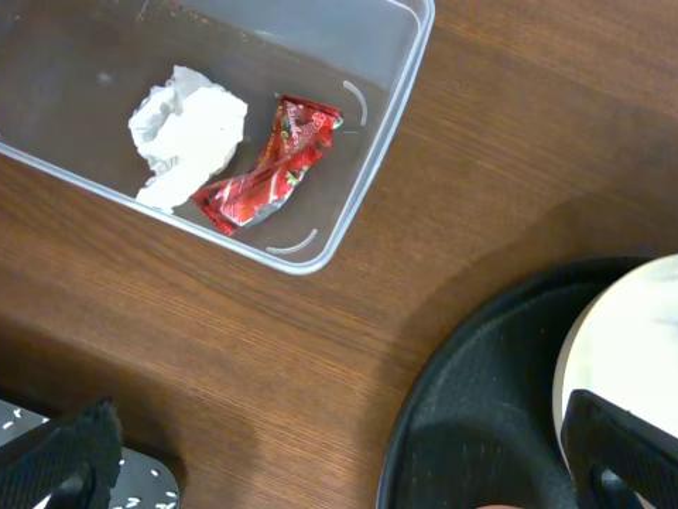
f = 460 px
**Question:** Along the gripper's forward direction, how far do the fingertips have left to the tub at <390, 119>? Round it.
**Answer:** Approx. 29 centimetres

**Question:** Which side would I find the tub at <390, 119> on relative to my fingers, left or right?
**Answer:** Right

